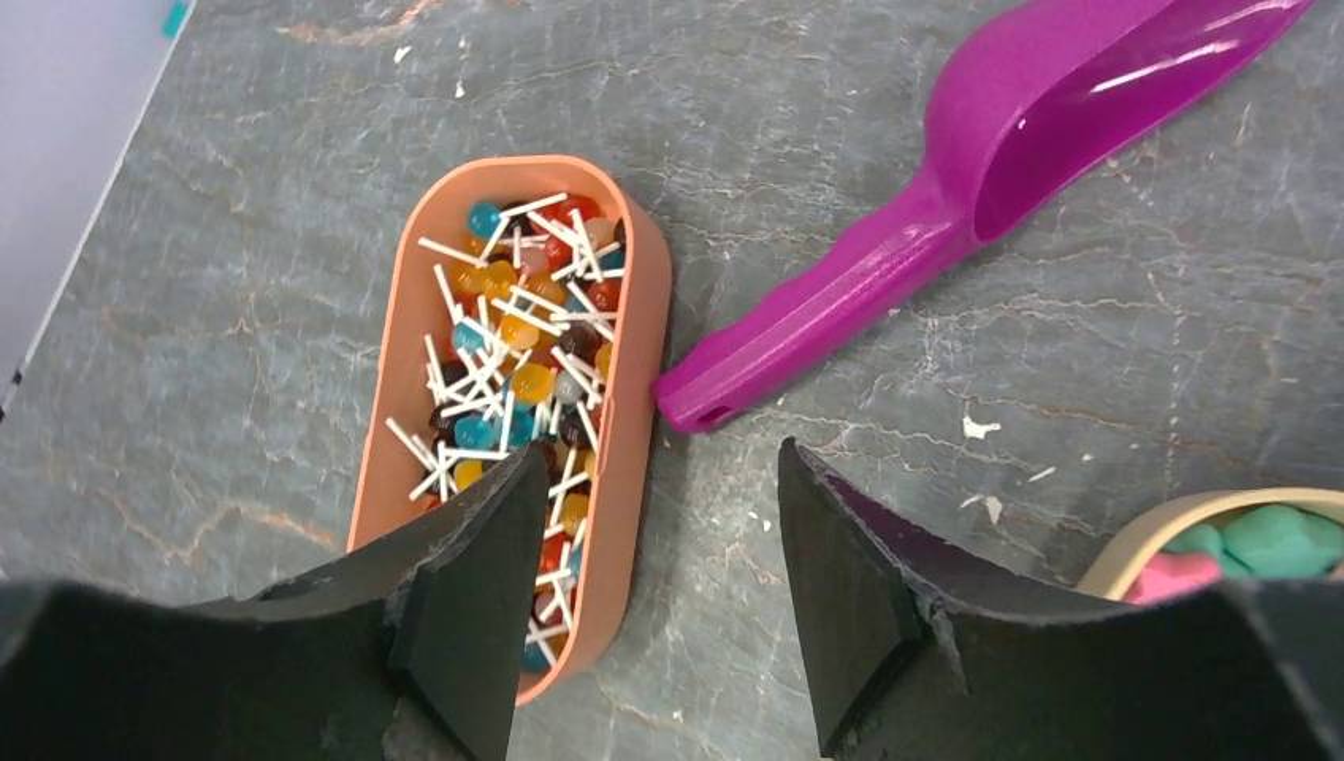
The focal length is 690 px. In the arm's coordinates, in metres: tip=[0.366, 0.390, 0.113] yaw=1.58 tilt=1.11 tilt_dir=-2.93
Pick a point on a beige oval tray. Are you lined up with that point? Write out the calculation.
Beige oval tray: pixel (1216, 506)
Where the gripper would land if lowered vertically: (769, 478)
Offset right in the picture ≈ 0.114 m
Offset up in the picture ≈ -0.010 m
Picture right, in the arm's axes = (cos(yaw), sin(yaw)) = (cos(1.58), sin(1.58)) = (-0.009, 1.000)
Picture up, in the arm's axes = (-sin(yaw), cos(yaw)) = (-1.000, -0.009)
Move = offset right * picture right + offset up * picture up = 0.114 * (-0.009, 1.000) + (-0.010) * (-1.000, -0.009) = (0.009, 0.114) m
Goal = tip + move = (0.366, 0.390) + (0.009, 0.114) = (0.375, 0.504) m
Distance to move = sqrt(0.009^2 + 0.114^2) = 0.114 m
Lined up (within 0.02 m)? 0.114 >= 0.02, so no
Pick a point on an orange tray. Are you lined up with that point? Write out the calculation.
Orange tray: pixel (525, 175)
Where the gripper would land if lowered vertically: (769, 478)
Offset right in the picture ≈ -0.081 m
Offset up in the picture ≈ 0.112 m
Picture right, in the arm's axes = (cos(yaw), sin(yaw)) = (cos(1.58), sin(1.58)) = (-0.009, 1.000)
Picture up, in the arm's axes = (-sin(yaw), cos(yaw)) = (-1.000, -0.009)
Move = offset right * picture right + offset up * picture up = -0.081 * (-0.009, 1.000) + 0.112 * (-1.000, -0.009) = (-0.111, -0.082) m
Goal = tip + move = (0.366, 0.390) + (-0.111, -0.082) = (0.255, 0.308) m
Distance to move = sqrt((-0.111)^2 + (-0.082)^2) = 0.138 m
Lined up (within 0.02 m)? 0.138 >= 0.02, so no
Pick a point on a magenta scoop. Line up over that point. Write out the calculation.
Magenta scoop: pixel (1070, 75)
Where the gripper would land if lowered vertically: (769, 478)
Offset right in the picture ≈ 0.092 m
Offset up in the picture ≈ 0.093 m
Picture right, in the arm's axes = (cos(yaw), sin(yaw)) = (cos(1.58), sin(1.58)) = (-0.009, 1.000)
Picture up, in the arm's axes = (-sin(yaw), cos(yaw)) = (-1.000, -0.009)
Move = offset right * picture right + offset up * picture up = 0.092 * (-0.009, 1.000) + 0.093 * (-1.000, -0.009) = (-0.094, 0.091) m
Goal = tip + move = (0.366, 0.390) + (-0.094, 0.091) = (0.272, 0.481) m
Distance to move = sqrt((-0.094)^2 + 0.091^2) = 0.131 m
Lined up before moving (within 0.02 m)? 0.131 >= 0.02, so no
